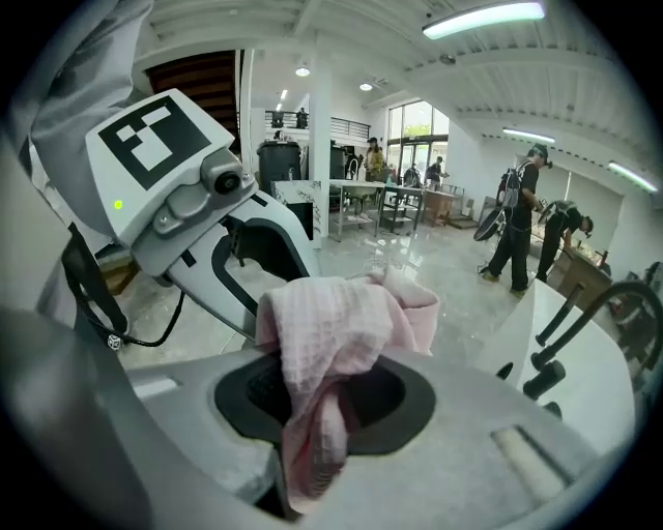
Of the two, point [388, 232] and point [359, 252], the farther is point [388, 232].
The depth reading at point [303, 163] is 2.21m.
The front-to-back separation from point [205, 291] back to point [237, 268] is 1.44m.
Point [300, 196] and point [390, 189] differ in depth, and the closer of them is point [300, 196].
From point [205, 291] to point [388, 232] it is 2.79m.
